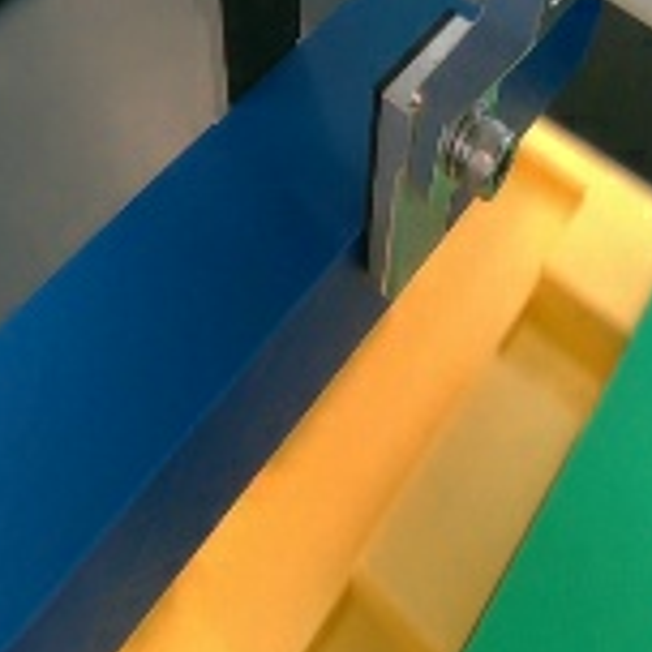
Along the camera's viewing axis, the surface at <576, 233> is 0.239 metres out.
The photo places the surface at <208, 152> at a depth of 0.149 metres.
Out of the surface at <611, 280> and the surface at <199, 443>, the one further from the camera is the surface at <611, 280>.
The distance from the camera to the surface at <392, 473> is 0.208 metres.
Comparing the surface at <293, 366> with the surface at <152, 396>, the nearer to the camera is the surface at <152, 396>.
